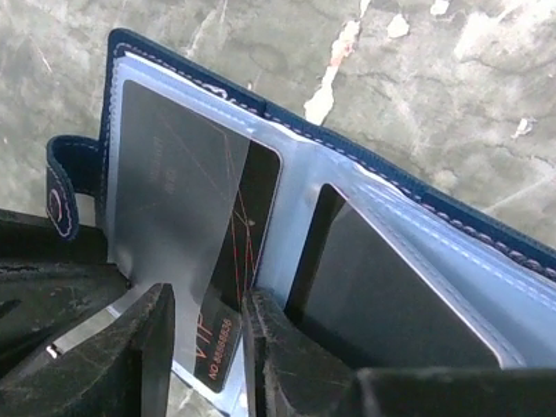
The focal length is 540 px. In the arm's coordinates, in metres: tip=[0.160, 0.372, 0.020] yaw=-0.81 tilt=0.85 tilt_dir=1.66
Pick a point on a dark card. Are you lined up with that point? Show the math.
Dark card: at (239, 235)
Going straight down, the gripper lands at: (227, 287)
Error right in the picture: about 0.004 m
Error up in the picture: about 0.017 m
Picture right, in the arm's axes = (cos(yaw), sin(yaw)) = (cos(-0.81), sin(-0.81)) = (0.689, -0.724)
Picture up, in the arm's axes = (-sin(yaw), cos(yaw)) = (0.724, 0.689)
Move = error right * picture right + error up * picture up = 0.004 * (0.689, -0.724) + 0.017 * (0.724, 0.689) = (0.015, 0.009) m
Goal = tip + move = (0.160, 0.372) + (0.015, 0.009) = (0.175, 0.381) m
Length of the move = sqrt(0.015^2 + 0.009^2) = 0.017 m
Lined up (within 0.02 m)? 0.017 < 0.02, so yes
